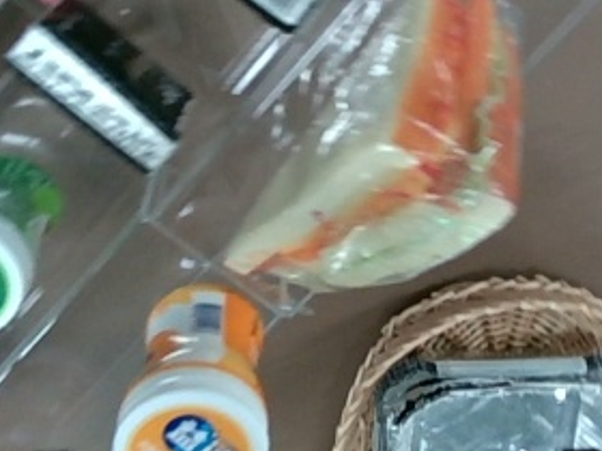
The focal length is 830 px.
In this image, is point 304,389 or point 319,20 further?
point 304,389

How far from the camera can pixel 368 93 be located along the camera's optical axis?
0.882 feet

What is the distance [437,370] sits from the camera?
1.619ft

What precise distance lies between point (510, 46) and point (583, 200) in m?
0.244

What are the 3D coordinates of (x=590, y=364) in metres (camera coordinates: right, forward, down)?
(0.178, 0.500, 0.085)

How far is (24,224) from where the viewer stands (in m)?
0.374

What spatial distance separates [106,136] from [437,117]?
0.511 feet

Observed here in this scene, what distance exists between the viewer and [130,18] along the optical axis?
46.5cm

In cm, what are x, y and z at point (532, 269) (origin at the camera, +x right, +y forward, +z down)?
(15.6, 54.8, 2.9)

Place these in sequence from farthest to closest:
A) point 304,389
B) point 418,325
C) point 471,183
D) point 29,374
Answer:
point 304,389, point 418,325, point 29,374, point 471,183

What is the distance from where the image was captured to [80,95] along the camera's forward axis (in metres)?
0.342

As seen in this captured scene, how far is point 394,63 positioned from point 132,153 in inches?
5.24

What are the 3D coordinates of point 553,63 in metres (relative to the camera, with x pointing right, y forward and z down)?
(0.154, 0.489, -0.099)

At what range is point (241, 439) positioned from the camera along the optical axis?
308mm

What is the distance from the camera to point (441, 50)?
277 mm

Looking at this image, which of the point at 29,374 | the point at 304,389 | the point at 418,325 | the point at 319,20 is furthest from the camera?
the point at 304,389

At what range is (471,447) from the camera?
544 millimetres

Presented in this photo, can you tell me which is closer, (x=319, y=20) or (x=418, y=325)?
(x=319, y=20)

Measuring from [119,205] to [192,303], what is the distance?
133mm

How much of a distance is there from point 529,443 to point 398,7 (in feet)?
1.156

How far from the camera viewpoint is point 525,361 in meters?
0.499

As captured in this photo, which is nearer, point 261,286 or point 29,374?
point 261,286

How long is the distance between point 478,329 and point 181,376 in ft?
0.958
